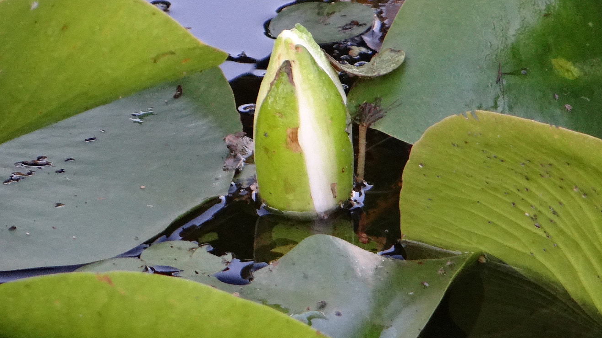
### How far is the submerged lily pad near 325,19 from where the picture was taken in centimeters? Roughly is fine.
47 centimeters.

